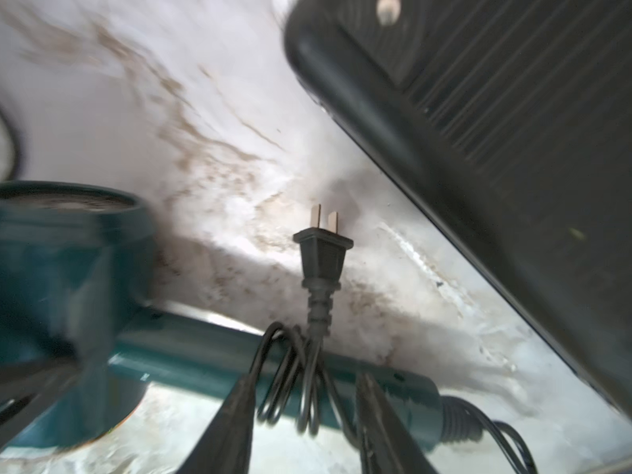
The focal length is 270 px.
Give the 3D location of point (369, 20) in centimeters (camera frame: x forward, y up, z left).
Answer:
(7.0, 5.3, -1.4)

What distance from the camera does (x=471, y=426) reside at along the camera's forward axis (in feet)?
0.459

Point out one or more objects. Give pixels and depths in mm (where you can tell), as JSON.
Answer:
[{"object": "two-pin plug", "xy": [322, 254], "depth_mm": 123}, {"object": "black cord", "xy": [308, 386]}]

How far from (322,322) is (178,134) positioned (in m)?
0.124

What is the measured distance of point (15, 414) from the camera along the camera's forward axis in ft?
0.307

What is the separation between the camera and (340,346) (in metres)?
0.164

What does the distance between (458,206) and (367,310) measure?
8.9 centimetres

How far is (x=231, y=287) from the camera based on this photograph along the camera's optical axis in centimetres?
16.5

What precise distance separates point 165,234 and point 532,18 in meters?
0.181

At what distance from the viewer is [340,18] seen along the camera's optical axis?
7.1cm

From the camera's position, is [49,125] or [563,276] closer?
[563,276]

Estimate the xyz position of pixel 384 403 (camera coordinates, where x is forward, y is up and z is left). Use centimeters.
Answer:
(7.8, -4.5, -2.0)

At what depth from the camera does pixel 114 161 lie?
0.156 m

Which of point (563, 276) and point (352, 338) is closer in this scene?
point (563, 276)

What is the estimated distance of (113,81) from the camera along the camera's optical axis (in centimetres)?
14.5

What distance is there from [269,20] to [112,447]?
309 millimetres

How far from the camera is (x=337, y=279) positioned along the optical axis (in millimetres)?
125
